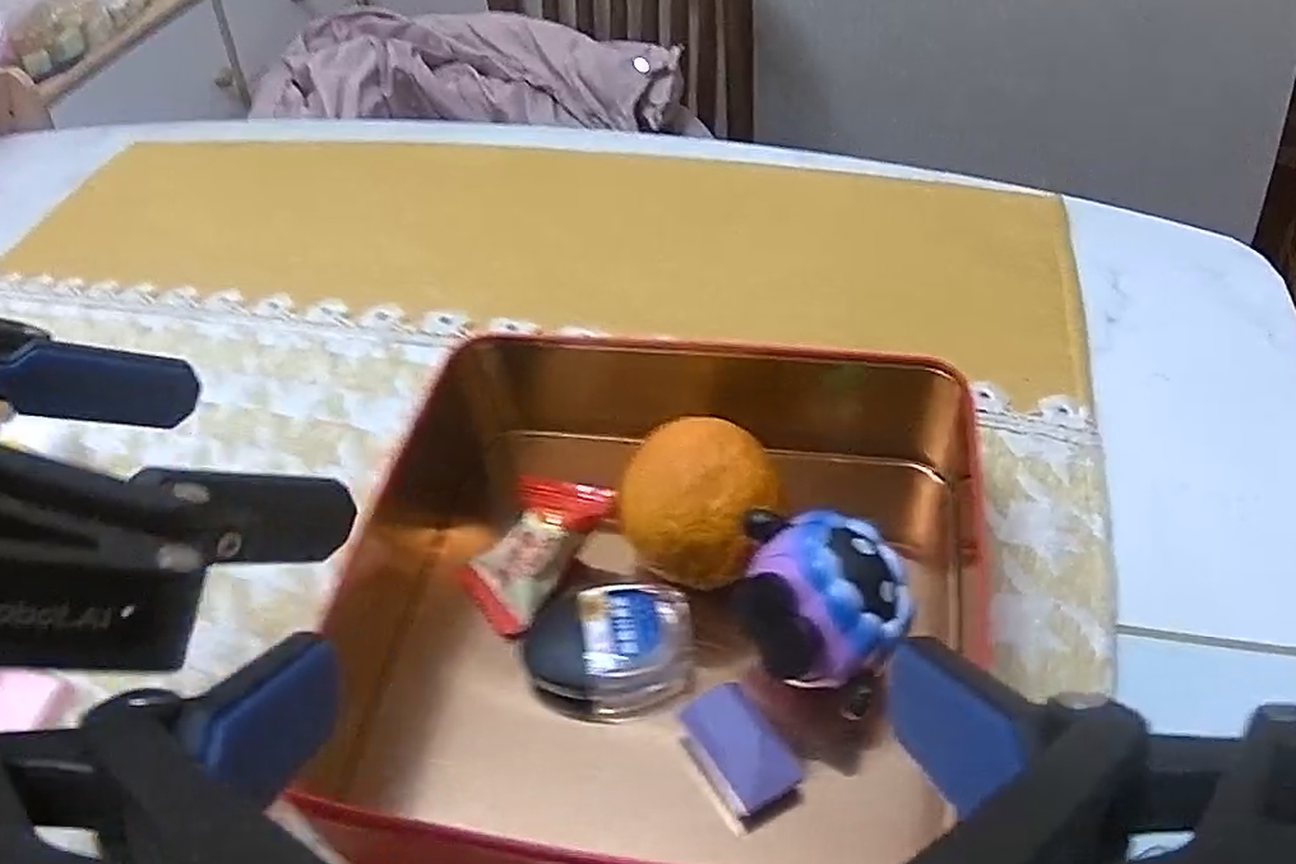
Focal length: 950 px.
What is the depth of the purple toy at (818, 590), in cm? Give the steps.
Physical size ≈ 5.0 cm
Endpoints: (776, 677), (855, 518)
Size in the image = √((855 − 776)² + (677 − 518)²) = 178 px
Distance = focal length × physical size / size in the image = 950 × 5.0 / 178 = 26.7 cm
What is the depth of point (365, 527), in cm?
27.9
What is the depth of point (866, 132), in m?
1.195
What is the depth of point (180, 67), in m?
0.924
